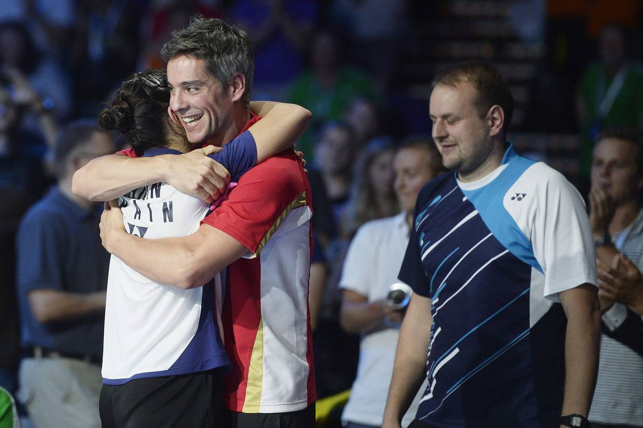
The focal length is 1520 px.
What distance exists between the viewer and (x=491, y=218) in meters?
5.16

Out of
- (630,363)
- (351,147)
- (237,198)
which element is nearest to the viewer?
(237,198)

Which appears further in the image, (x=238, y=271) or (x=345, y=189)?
(x=345, y=189)

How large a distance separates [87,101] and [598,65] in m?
5.12

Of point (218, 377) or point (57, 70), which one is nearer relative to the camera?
point (218, 377)

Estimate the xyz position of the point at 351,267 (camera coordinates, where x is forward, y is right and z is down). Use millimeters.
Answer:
(8016, 159, 282)

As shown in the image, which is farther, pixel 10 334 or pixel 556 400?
pixel 10 334

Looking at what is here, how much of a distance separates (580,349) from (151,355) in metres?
1.36

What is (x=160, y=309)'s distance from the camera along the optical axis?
14.8 feet

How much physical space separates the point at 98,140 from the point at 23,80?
3743 mm

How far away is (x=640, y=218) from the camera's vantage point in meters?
7.18

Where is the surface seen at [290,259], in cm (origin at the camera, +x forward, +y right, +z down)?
(485, -10, 14)

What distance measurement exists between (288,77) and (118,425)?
38.8 ft

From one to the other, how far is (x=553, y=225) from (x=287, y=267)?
2.84 feet

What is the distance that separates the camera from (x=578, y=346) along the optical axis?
4.80m

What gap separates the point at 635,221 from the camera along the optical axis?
7199 millimetres

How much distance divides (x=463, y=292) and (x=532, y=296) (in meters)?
0.28

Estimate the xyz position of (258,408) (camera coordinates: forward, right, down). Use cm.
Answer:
(461, -19, 59)

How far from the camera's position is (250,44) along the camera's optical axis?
5027 mm

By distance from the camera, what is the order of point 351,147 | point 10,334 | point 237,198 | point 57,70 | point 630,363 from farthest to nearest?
point 57,70 → point 351,147 → point 10,334 → point 630,363 → point 237,198

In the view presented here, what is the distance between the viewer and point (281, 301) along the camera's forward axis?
4746 millimetres

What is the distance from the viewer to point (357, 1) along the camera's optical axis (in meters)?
16.3

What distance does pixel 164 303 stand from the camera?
4.52m
